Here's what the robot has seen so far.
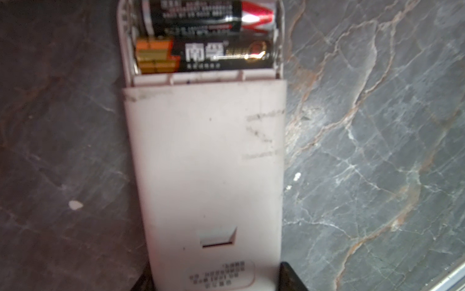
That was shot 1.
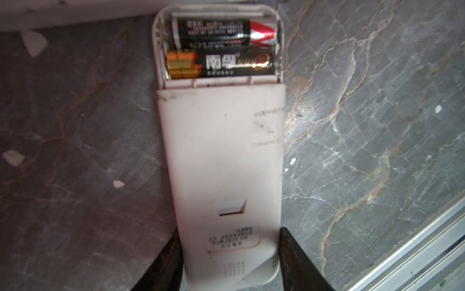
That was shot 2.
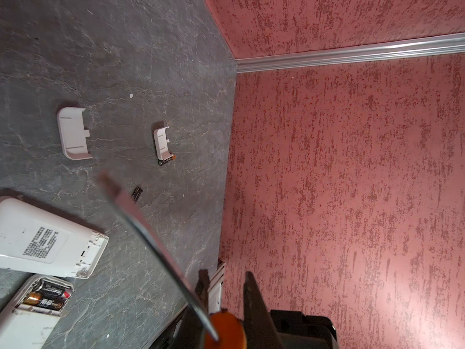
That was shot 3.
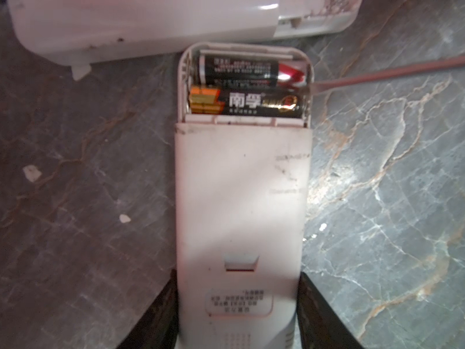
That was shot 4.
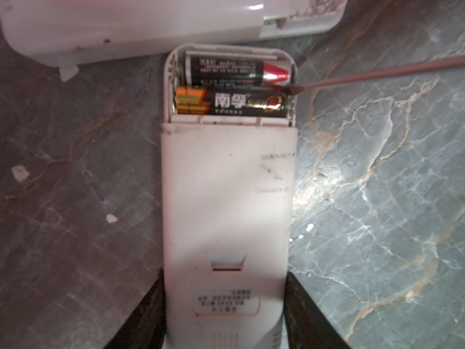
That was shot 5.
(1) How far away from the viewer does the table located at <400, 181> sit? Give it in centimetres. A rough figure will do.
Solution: 10 centimetres
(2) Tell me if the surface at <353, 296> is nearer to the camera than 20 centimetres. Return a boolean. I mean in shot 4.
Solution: True
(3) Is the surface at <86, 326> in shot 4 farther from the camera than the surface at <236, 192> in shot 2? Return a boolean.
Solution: True
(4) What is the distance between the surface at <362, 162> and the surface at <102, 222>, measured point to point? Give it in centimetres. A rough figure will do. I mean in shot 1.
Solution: 12 centimetres
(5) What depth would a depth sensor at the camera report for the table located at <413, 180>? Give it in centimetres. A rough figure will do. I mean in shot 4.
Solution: 10 centimetres
